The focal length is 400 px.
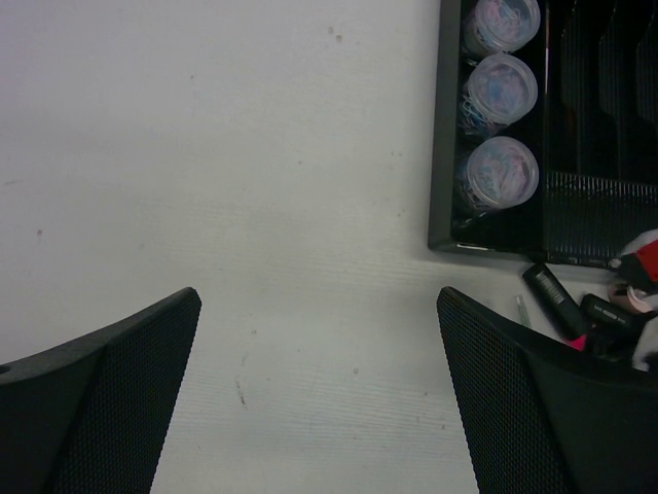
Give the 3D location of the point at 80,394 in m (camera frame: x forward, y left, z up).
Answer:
(0.083, 0.054, -0.030)

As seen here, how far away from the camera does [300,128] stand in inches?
14.35

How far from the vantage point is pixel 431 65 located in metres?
0.391

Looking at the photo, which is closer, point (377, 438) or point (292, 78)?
point (377, 438)

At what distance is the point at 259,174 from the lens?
353 millimetres

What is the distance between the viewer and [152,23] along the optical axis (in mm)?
359

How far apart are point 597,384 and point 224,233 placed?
31.4 centimetres

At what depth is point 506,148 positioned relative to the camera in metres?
0.332

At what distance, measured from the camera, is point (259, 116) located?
0.360 m

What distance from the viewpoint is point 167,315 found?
0.125m

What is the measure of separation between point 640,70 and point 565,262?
0.240m

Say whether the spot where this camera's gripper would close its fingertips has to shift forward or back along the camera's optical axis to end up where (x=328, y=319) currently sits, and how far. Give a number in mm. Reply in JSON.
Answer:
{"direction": "forward", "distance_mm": 196}

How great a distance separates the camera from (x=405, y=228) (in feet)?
1.198

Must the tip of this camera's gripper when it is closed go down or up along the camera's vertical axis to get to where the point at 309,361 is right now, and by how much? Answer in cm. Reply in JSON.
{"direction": "down", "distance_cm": 6.9}

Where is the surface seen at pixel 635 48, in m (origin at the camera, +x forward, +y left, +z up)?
(0.414, -0.314, 0.210)

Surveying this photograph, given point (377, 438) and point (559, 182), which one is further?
point (559, 182)

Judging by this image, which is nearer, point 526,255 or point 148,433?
point 148,433

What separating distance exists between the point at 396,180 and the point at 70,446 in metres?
0.327

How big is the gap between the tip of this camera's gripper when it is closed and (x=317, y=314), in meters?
0.198

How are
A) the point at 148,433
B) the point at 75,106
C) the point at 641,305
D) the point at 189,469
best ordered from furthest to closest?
the point at 641,305 → the point at 75,106 → the point at 189,469 → the point at 148,433

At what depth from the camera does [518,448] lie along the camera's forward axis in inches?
3.35

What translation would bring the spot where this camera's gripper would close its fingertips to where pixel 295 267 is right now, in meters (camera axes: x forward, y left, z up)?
(0.199, 0.027, 0.010)

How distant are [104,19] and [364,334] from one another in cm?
36.3

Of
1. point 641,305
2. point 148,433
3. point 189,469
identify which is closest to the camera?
point 148,433

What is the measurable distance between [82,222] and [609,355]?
1.554 ft

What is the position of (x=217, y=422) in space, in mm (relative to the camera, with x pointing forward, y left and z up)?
(321, 96, -139)

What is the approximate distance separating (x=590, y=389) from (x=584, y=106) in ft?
1.409
